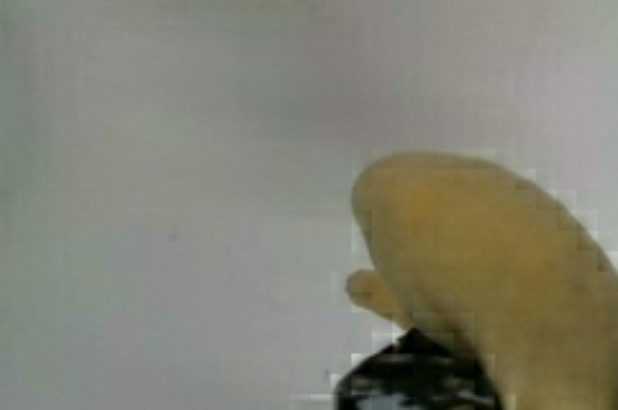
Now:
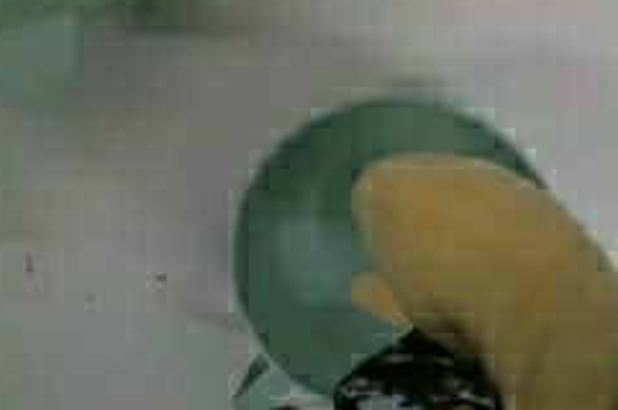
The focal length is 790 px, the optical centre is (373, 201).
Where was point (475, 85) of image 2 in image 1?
out of view
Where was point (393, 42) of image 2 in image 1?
out of view
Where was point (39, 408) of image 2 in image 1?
out of view
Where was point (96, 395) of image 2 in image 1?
out of view
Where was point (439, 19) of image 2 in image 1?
out of view
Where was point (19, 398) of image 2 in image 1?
out of view
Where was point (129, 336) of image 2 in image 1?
out of view
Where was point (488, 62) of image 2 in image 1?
out of view
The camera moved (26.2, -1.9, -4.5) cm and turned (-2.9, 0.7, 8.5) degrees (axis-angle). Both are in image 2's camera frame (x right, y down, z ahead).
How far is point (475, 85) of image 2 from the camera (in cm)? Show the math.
In image 1: out of view, so can't triangulate
Depth ≈ 37.2 cm
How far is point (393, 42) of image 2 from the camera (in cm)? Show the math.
In image 1: out of view, so can't triangulate
Depth ≈ 37.3 cm
